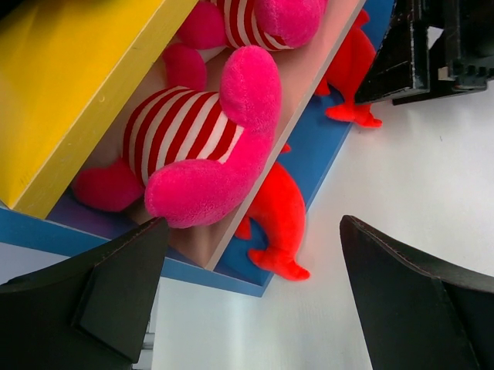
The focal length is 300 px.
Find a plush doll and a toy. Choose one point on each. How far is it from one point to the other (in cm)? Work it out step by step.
Plush doll: at (196, 150), depth ≈ 17.2 cm
Toy: at (276, 208), depth ≈ 29.5 cm
Gap in the image plane ≈ 7.0 cm
Depth gap = 29.5 − 17.2 = 12.3 cm
Total distance = √(gap in the image plane² + depth gap²) = √(7.0² + 12.3²) = 14.2 cm
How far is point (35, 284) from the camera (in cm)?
6.8
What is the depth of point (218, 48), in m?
0.240
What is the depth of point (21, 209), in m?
0.102
